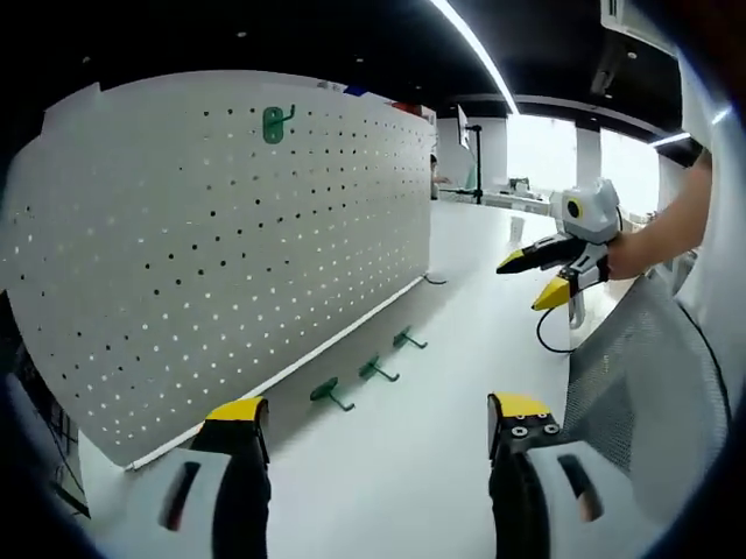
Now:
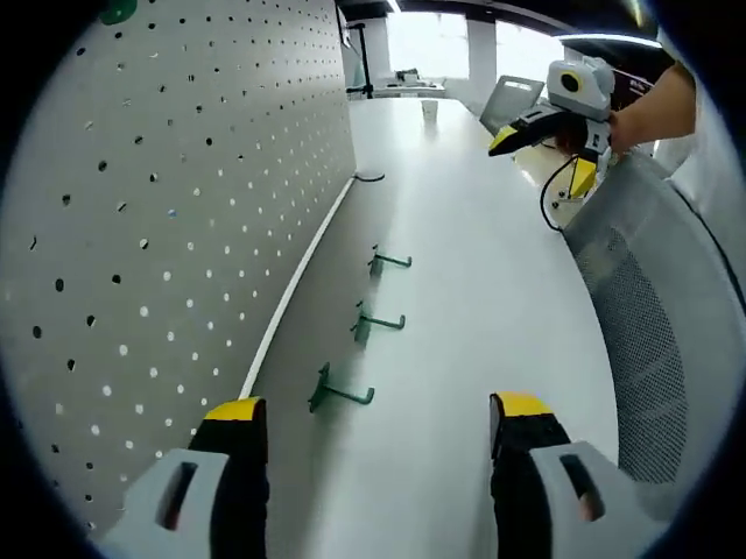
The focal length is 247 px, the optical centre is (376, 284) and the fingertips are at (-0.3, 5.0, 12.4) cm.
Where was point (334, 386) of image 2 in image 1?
[333, 394]
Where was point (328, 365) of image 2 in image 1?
[336, 379]
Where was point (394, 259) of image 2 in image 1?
[414, 340]
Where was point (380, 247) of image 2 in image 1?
[411, 330]
